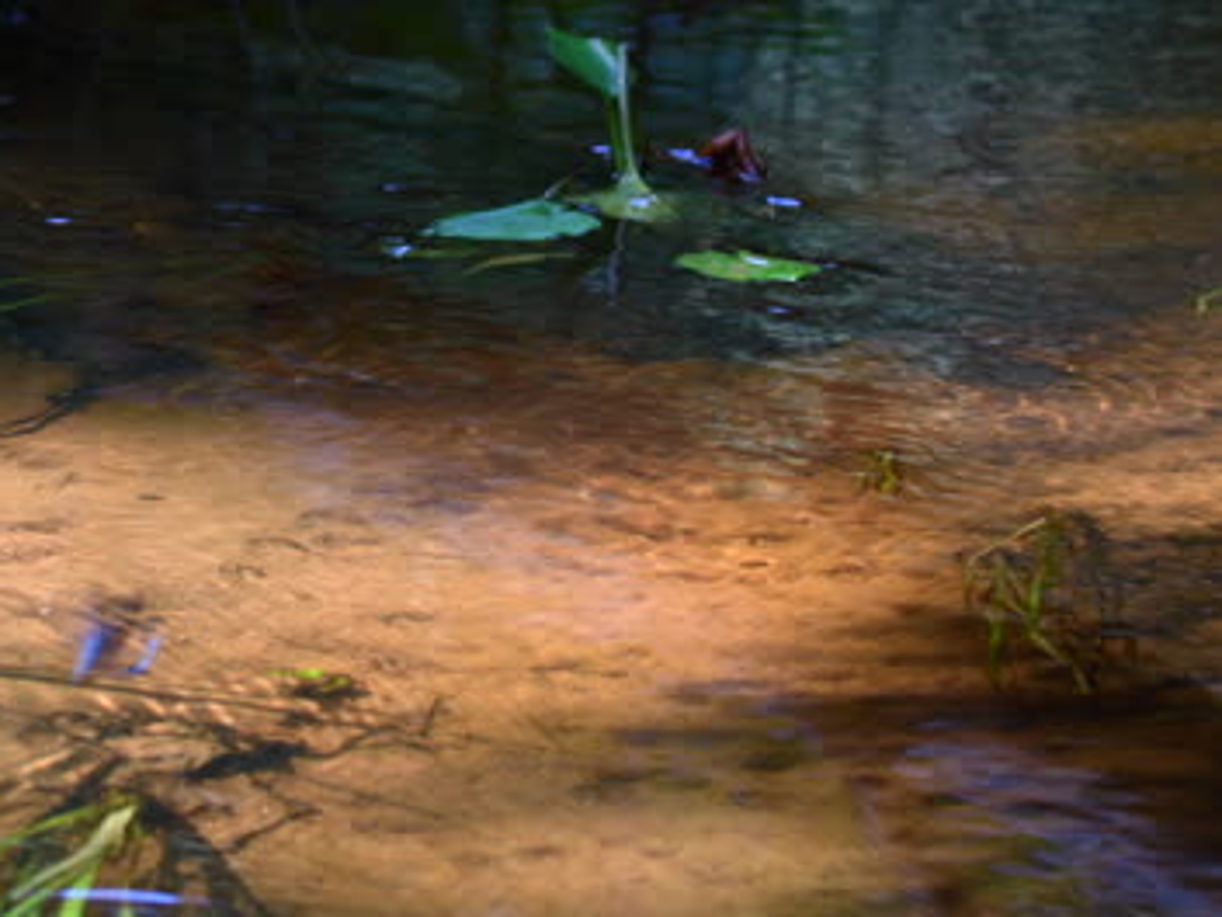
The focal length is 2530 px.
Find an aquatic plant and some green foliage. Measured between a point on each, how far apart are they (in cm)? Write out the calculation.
Aquatic plant: at (623, 154), depth ≈ 285.7 cm
Green foliage: at (619, 123), depth ≈ 289.6 cm
Gap in the image plane ≈ 4.0 cm
Depth gap = 289.6 - 285.7 = 3.9 cm
Distance = √(gap in the image plane² + depth gap²) = √(4.0² + 3.9²) = 5.6 cm
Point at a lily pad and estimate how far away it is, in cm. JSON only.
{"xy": [515, 224], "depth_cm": 263.9}
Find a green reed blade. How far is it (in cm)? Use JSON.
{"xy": [81, 856], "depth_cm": 168.5}
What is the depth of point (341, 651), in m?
1.900
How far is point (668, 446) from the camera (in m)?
2.193
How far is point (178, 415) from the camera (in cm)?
222.7
